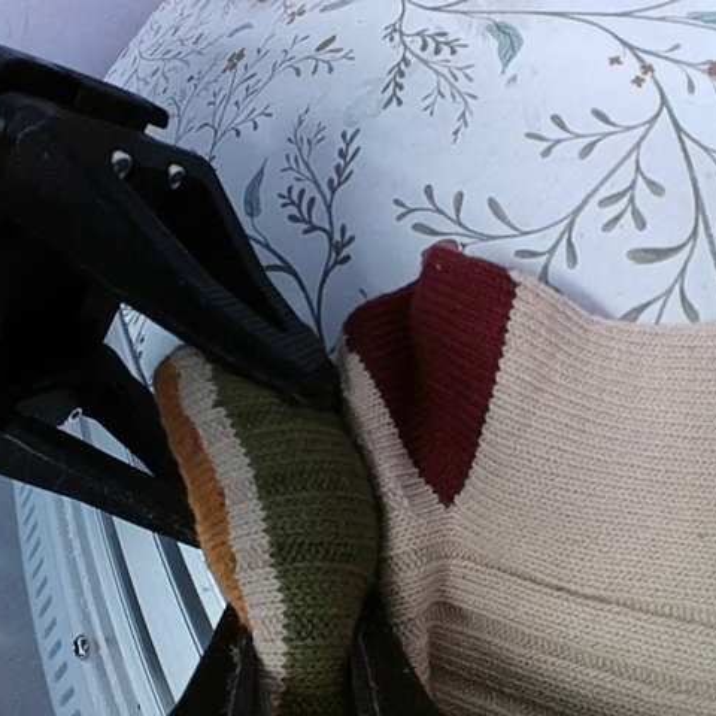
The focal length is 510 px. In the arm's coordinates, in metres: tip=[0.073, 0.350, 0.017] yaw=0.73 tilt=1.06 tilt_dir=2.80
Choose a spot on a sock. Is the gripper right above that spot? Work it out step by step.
Sock: at (273, 469)
Going straight down, the gripper lands at: (304, 614)
Error right in the image ≈ 0.012 m, ignoring height (the point only appears left of the landing spot because of the viewpoint)
Error up in the image ≈ 0.025 m
Image right, in the arm's axes = (cos(yaw), sin(yaw)) = (cos(0.73), sin(0.73)) = (0.745, 0.667)
Image up, in the arm's axes = (-sin(yaw), cos(yaw)) = (-0.667, 0.745)
Move = error right * image right + error up * image up = 0.012 * (0.745, 0.667) + 0.025 * (-0.667, 0.745) = (-0.008, 0.027) m
Target = tip + move = (0.073, 0.350) + (-0.008, 0.027) = (0.065, 0.377) m
Length of the move = sqrt((-0.008)^2 + 0.027^2) = 0.028 m
Lined up (within 0.02 m)? 0.028 >= 0.02, so no
